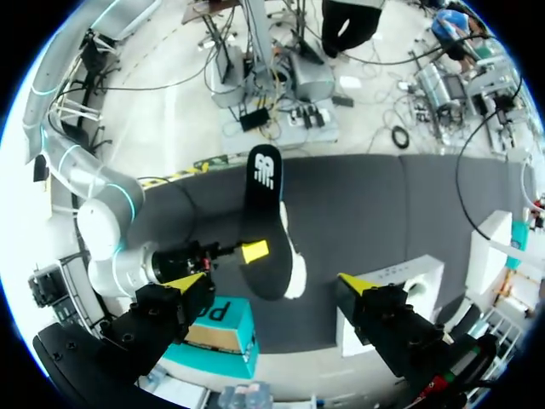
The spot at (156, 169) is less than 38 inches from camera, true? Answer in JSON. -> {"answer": false}
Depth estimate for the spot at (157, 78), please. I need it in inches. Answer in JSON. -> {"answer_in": 48.8}
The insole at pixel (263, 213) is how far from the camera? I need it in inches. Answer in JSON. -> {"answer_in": 10.8}
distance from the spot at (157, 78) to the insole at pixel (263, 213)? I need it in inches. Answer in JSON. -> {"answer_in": 83.7}
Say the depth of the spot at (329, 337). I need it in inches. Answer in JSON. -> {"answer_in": 20.9}
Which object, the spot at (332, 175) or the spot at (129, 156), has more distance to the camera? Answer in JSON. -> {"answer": "spot at (129, 156)"}
